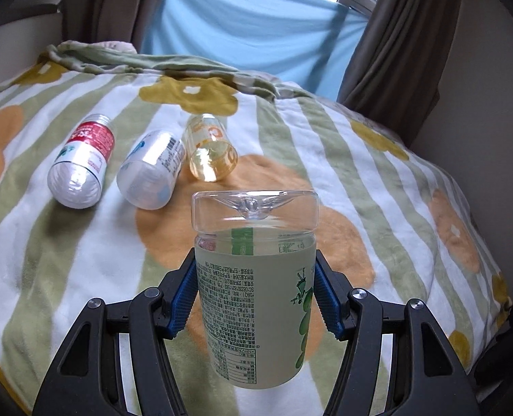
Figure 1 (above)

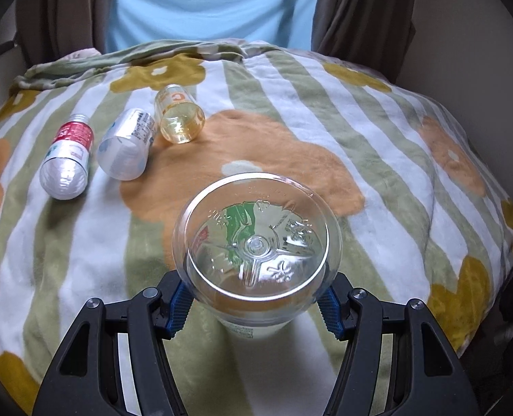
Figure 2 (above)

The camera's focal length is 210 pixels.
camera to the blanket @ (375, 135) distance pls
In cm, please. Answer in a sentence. Looking through the camera, the blanket @ (375, 135) is about 33.5 centimeters away.
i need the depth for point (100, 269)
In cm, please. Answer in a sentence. Relative to the camera, point (100, 269) sits at a depth of 13.3 centimeters.
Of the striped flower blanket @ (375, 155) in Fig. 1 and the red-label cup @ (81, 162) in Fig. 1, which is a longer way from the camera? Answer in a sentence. Between the red-label cup @ (81, 162) in Fig. 1 and the striped flower blanket @ (375, 155) in Fig. 1, the one that lies farther from the camera is the striped flower blanket.
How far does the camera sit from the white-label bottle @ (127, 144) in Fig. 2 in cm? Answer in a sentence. In camera coordinates, the white-label bottle @ (127, 144) in Fig. 2 has a depth of 17.8 centimeters.
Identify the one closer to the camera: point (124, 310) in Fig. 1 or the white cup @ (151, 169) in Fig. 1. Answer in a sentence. In the comparison between point (124, 310) in Fig. 1 and the white cup @ (151, 169) in Fig. 1, the closer to the camera is point (124, 310) in Fig. 1.
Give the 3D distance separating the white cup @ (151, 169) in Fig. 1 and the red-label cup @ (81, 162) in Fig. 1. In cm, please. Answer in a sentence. The 3D distance between the white cup @ (151, 169) in Fig. 1 and the red-label cup @ (81, 162) in Fig. 1 comes to 7.4 centimeters.
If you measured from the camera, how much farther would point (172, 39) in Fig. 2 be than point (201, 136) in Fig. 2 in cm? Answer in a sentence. The distance from the camera to point (172, 39) in Fig. 2 exceeds that to point (201, 136) in Fig. 2 by 44.7 centimeters.
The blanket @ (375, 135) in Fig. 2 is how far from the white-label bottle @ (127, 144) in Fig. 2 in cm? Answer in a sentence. As the crow flies, the white-label bottle @ (127, 144) in Fig. 2 to the blanket @ (375, 135) in Fig. 2 is 39.8 centimeters.
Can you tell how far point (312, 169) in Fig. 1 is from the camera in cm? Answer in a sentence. From the lens, point (312, 169) in Fig. 1 is about 35.0 centimeters away.
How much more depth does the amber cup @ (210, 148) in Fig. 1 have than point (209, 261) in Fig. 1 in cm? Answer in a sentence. The difference in camera distance, the amber cup @ (210, 148) in Fig. 1 minus point (209, 261) in Fig. 1, is 15.0 centimeters.
